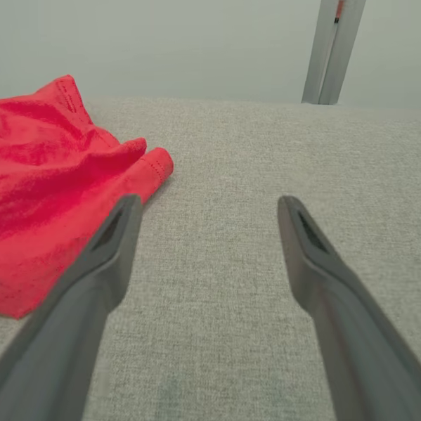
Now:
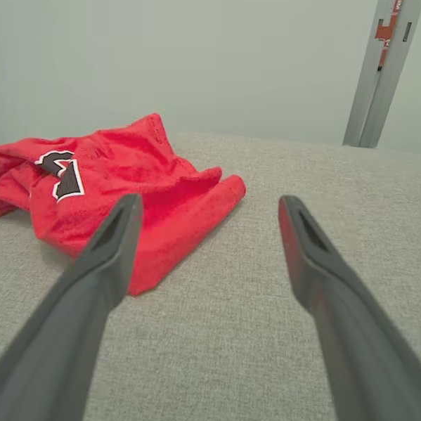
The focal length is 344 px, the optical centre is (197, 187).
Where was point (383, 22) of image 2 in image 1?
out of view
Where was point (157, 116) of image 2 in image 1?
[69, 78]
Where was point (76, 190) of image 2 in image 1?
out of view
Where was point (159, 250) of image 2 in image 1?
[48, 255]
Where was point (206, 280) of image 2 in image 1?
hidden
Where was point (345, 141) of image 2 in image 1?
[304, 97]
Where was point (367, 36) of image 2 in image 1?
out of view
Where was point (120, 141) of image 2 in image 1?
[20, 112]
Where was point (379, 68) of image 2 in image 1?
[337, 17]
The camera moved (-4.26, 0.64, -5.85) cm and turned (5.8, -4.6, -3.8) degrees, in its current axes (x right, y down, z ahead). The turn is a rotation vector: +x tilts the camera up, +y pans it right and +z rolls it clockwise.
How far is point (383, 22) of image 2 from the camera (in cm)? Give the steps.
In image 1: out of view, so can't triangulate
Estimated depth ≈ 63.5 cm
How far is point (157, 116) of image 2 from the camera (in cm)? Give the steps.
In image 1: (69, 78)
Lens distortion: small
With the camera's turn undone = (69, 78) rotated by (-5.8, 4.6, 3.8) degrees = (108, 111)
Shift in x = 108 - 157 = -49 px
Pixels from centre = 108 - 197 = -89 px
Depth = (focal length × move right - pixels from centre × move ahead) / shift = (344 × (-4.26) - (-89) × (-5.85)) / (-49) = (-1465.44 - 520.65) / (-49) = -1986.09 / (-49) = 40.5 cm
